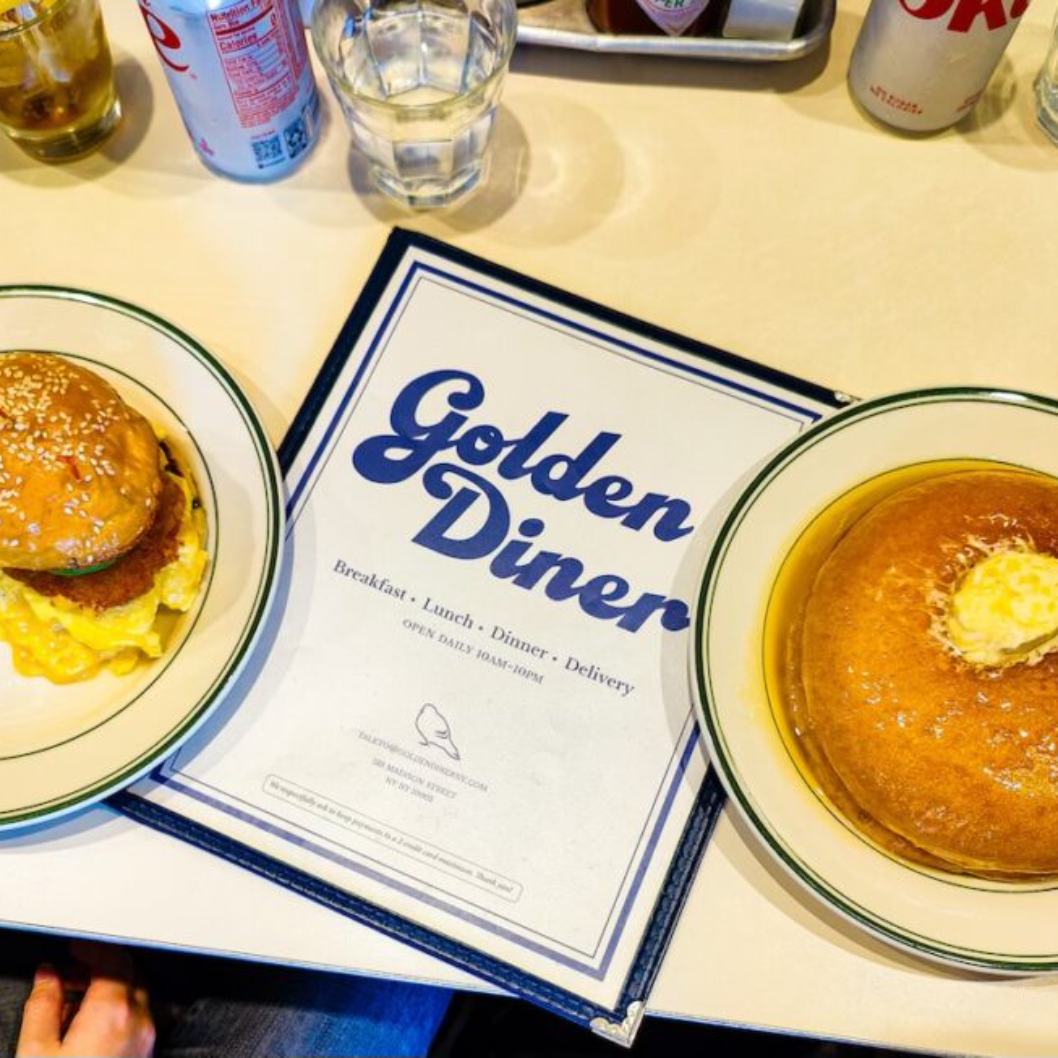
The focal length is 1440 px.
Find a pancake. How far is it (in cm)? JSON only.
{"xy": [1000, 721], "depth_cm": 56.8}
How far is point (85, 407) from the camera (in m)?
0.61
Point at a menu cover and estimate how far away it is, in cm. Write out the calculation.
Pixel: (493, 635)
Edges: (439, 955), (545, 290)
Apparent size = sqrt((545 - 439)**2 + (955 - 290)**2) = 673 px
True size ~ 30.1 cm
Distance from the camera = focal length * true size / apparent size = 1440 * 30.1 / 673 = 64.4 cm
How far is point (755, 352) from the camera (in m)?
0.70
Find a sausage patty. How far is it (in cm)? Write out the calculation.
Pixel: (125, 566)
Edges: (42, 593), (187, 501)
Apparent size = sqrt((187 - 42)**2 + (593 - 501)**2) = 172 px
True size ~ 7.5 cm
Distance from the camera = focal length * true size / apparent size = 1440 * 7.5 / 172 = 62.8 cm
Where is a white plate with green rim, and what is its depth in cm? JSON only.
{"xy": [981, 903], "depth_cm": 58.5}
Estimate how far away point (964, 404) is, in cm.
65.2
